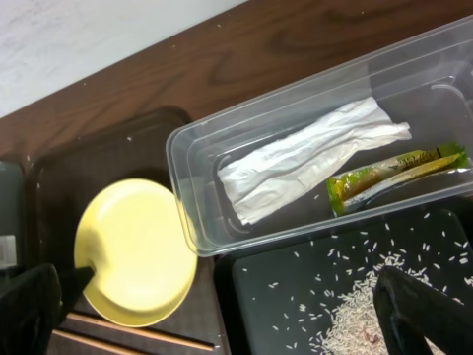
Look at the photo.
<question>What left/right and up/down correction puts the black tray @ [256, 304] dead ahead of the jaws?</question>
<answer>Right: 5.0 cm, down: 22.0 cm</answer>
<question>Would you say the white napkin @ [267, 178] is left or right of the gripper?</question>
<answer>Right</answer>
<question>you're the gripper. is the plate @ [131, 246] less than 19 cm from your fingertips?</question>
<answer>Nope</answer>
